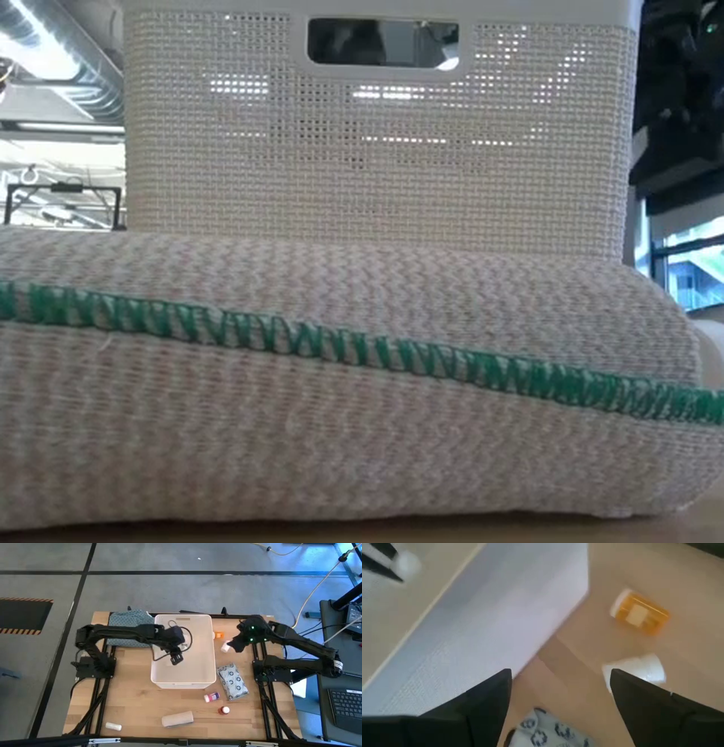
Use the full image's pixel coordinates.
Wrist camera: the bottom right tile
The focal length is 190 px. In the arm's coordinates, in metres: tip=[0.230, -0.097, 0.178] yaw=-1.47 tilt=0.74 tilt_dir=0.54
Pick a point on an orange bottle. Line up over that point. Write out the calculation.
Orange bottle: at (640, 613)
Where the gripper would land: (596, 692)
Offset right in the image ≈ 0.070 m
Offset up in the image ≈ 0.107 m
Image right, in the arm's axes = (cos(yaw), sin(yaw)) = (cos(-1.47), sin(-1.47)) = (0.101, -0.995)
Image up, in the arm's axes = (-sin(yaw), cos(yaw)) = (0.995, 0.101)
Move = offset right × image right + offset up × image up = 0.070 × (0.101, -0.995) + 0.107 × (0.995, 0.101) = (0.114, -0.059) m
Goal = tip + move = (0.230, -0.097) + (0.114, -0.059) = (0.344, -0.156) m
Distance to move = √(0.114² + (-0.059)²) = 0.128 m
Lined up to begin with (within 0.02 m)? 0.128 ≥ 0.02, so no
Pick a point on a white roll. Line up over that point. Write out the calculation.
White roll: at (636, 669)
Where the gripper would land: (596, 692)
Offset right in the image ≈ 0.054 m
Offset up in the image ≈ 0.027 m
Image right, in the arm's axes = (cos(yaw), sin(yaw)) = (cos(-1.47), sin(-1.47)) = (0.101, -0.995)
Image up, in the arm's axes = (-sin(yaw), cos(yaw)) = (0.995, 0.101)
Move = offset right × image right + offset up × image up = 0.054 × (0.101, -0.995) + 0.027 × (0.995, 0.101) = (0.032, -0.051) m
Goal = tip + move = (0.230, -0.097) + (0.032, -0.051) = (0.262, -0.148) m
Distance to move = √(0.032² + (-0.051)²) = 0.060 m
Lined up to begin with (within 0.02 m)? 0.060 ≥ 0.02, so no
